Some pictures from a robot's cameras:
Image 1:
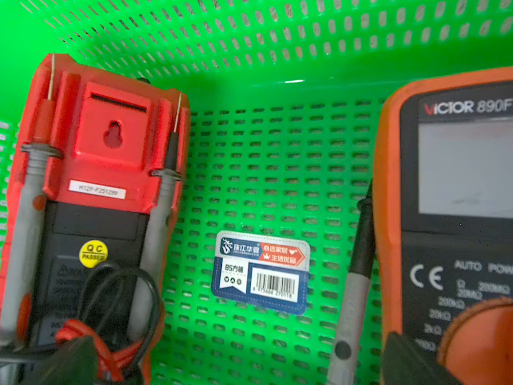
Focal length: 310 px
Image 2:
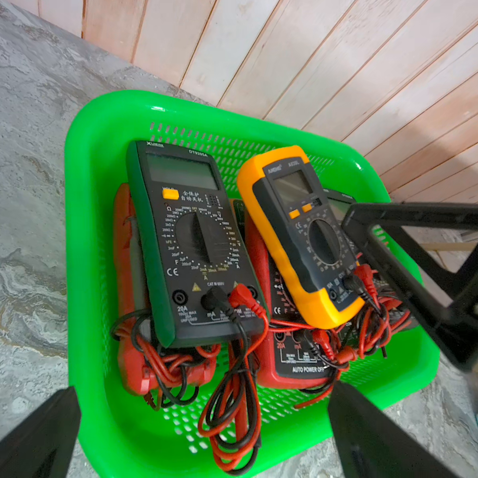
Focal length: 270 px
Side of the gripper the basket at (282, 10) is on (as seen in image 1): right
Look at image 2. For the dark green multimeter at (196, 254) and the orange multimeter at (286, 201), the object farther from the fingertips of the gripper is the orange multimeter.
